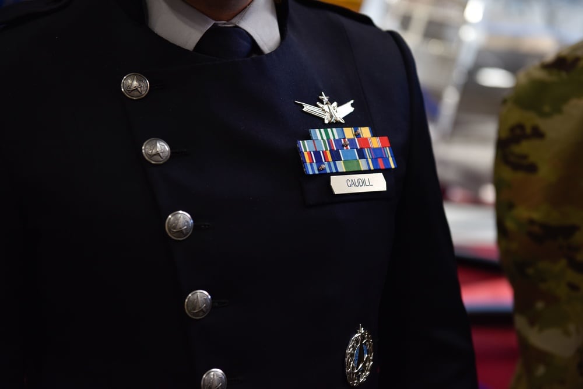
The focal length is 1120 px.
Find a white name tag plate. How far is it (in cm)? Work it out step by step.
Position in the image: (358, 183)
Edges: (330, 184), (386, 182)
Size in pixels = √((386 - 330)² + (184 - 182)²) = 56 px
True size ≈ 5.8 cm
Depth = focal length · true size / size in pixels = 1120 · 5.8 / 56 = 116.0 cm
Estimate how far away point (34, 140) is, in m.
1.055
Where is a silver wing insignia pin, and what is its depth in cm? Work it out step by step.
Position in the image: (328, 109)
Edges: (295, 102), (353, 110)
Size in pixels = √((353 - 295)² + (110 - 102)²) = 59 px
True size ≈ 6.1 cm
Depth = focal length · true size / size in pixels = 1120 · 6.1 / 59 = 115.8 cm
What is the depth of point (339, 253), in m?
1.128
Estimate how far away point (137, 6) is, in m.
1.105
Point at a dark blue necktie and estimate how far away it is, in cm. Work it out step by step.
Position in the image: (226, 43)
Edges: (198, 41), (256, 45)
Size in pixels = √((256 - 198)² + (45 - 41)²) = 58 px
True size ≈ 5.8 cm
Depth = focal length · true size / size in pixels = 1120 · 5.8 / 58 = 112.0 cm
